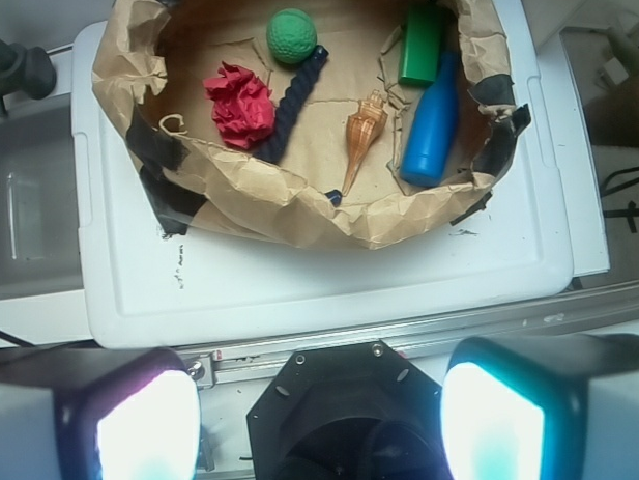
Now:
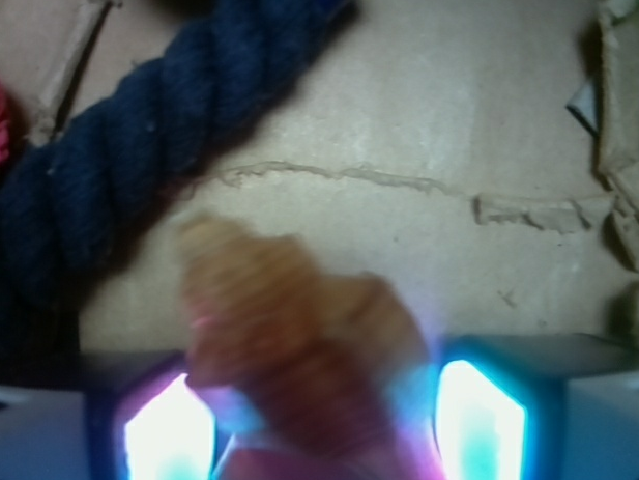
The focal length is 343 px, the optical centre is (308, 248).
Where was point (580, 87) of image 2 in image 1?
[379, 72]
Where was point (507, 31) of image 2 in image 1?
[360, 63]
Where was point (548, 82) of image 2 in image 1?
[371, 72]
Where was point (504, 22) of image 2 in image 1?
[359, 61]
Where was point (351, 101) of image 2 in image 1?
[328, 85]
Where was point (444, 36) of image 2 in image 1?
[346, 68]
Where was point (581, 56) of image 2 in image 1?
[379, 64]
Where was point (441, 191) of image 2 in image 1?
[350, 100]
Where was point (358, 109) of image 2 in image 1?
[330, 87]
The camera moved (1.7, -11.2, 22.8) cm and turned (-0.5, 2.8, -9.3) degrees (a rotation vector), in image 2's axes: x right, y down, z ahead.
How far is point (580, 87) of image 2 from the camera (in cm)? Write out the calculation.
Same point in image 1: (379, 72)
Lens distortion: too large to triangulate
Depth by eye ≈ 6.2 cm
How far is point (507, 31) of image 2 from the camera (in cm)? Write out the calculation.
Same point in image 1: (360, 63)
Lens distortion: too large to triangulate
Depth by eye ≈ 6.1 cm
